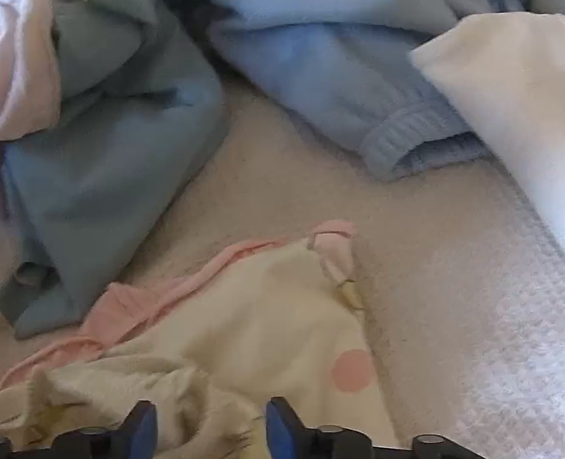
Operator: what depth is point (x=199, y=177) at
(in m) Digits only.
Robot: 0.298
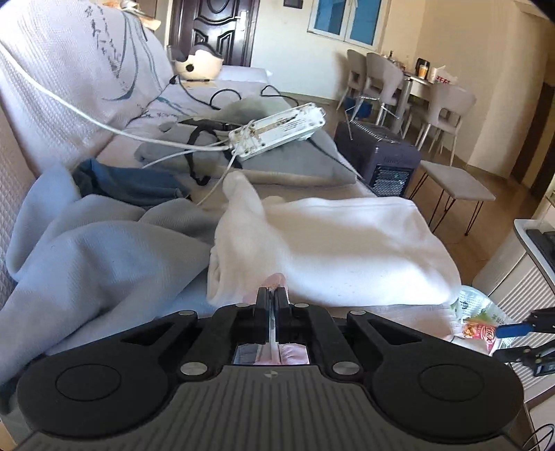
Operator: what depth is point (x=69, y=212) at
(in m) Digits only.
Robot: 0.215
